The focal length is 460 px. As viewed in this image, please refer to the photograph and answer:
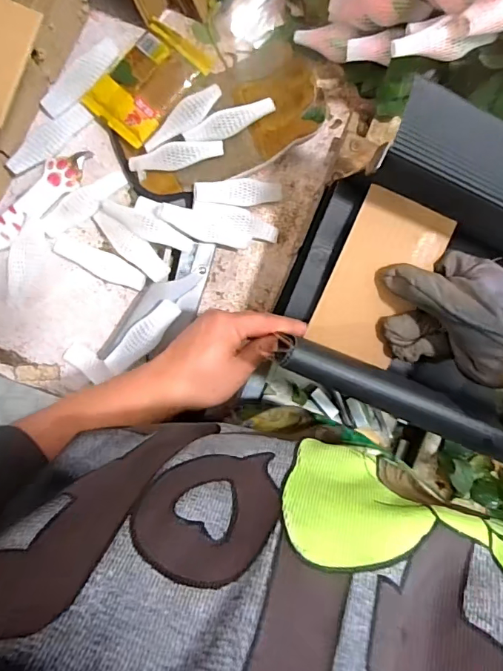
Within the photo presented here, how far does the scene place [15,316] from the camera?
0.471 metres

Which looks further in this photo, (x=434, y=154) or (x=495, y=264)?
(x=495, y=264)

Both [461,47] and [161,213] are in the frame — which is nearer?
[461,47]

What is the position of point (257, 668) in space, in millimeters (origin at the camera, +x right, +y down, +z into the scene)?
(2, 92, 140)

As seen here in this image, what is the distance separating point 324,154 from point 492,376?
28.0 centimetres

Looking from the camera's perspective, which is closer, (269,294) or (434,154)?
(434,154)

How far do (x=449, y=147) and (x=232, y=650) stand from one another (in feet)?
0.965

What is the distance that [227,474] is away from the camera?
7.82 inches

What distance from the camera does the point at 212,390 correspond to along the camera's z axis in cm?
36.7

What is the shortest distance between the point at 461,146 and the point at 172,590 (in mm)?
296

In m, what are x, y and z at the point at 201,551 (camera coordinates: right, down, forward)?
(-0.016, 0.073, 0.168)

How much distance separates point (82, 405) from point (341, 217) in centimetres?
25.2

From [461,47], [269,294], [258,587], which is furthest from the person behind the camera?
[269,294]

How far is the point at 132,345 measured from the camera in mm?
449

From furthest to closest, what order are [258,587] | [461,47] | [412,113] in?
[461,47]
[412,113]
[258,587]

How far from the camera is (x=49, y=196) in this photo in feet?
1.465

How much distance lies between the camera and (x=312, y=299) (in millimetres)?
398

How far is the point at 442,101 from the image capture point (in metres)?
0.286

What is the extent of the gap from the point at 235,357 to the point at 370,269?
5.28 inches

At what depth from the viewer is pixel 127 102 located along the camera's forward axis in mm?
429

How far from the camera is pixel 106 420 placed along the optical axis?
0.335 m

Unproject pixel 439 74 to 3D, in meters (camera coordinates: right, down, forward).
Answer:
(0.174, -0.242, 0.397)

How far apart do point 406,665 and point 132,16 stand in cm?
53.7
